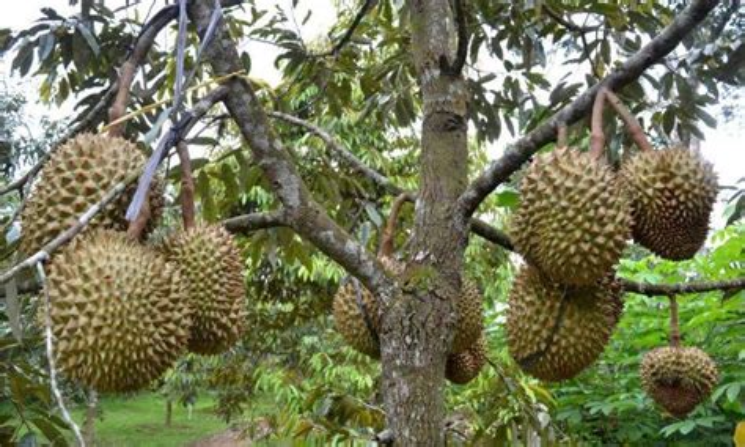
From the lens, the durian stem at (186, 188) is about 203 cm away.
Of the spot at (456, 177) and the spot at (150, 337), the one in front from the camera's view is the spot at (150, 337).
The durian fruit at (115, 312) appears at a camera distance of 180 cm.
